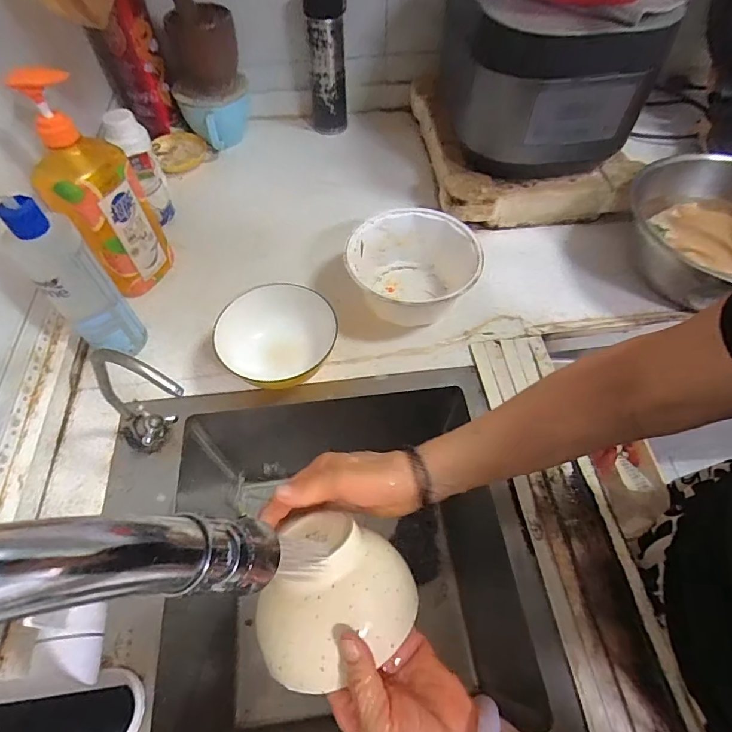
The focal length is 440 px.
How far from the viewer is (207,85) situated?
28.95 inches

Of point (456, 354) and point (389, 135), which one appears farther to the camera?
point (389, 135)

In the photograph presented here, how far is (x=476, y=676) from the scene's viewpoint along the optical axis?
525 millimetres

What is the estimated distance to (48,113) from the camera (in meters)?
0.450

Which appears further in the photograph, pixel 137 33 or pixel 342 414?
pixel 137 33

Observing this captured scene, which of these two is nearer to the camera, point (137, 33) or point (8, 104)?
point (8, 104)

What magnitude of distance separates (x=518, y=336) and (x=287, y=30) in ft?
2.015

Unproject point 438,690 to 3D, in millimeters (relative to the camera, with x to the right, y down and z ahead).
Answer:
(46, 207, 281)

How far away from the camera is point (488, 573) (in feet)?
2.260

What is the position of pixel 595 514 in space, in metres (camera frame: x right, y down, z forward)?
(0.232, 0.150, 0.446)

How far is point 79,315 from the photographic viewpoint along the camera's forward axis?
0.477 m

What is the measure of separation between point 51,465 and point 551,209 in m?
0.726

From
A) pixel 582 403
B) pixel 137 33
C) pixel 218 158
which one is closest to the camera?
pixel 582 403

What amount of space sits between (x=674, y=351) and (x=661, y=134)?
2.417ft

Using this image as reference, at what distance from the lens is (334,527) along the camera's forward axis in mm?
342

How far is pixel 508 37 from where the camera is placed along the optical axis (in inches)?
19.94

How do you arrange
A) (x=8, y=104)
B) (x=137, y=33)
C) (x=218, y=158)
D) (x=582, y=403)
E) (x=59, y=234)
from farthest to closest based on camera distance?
(x=218, y=158) → (x=137, y=33) → (x=8, y=104) → (x=59, y=234) → (x=582, y=403)

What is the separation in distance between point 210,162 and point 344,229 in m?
0.314

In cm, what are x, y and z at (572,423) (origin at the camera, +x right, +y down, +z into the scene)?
(15.6, 4.3, 33.3)

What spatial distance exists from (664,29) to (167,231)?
0.700m

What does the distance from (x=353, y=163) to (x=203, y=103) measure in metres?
0.262

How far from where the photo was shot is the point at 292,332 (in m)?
0.526

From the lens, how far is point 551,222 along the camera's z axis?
0.676 m
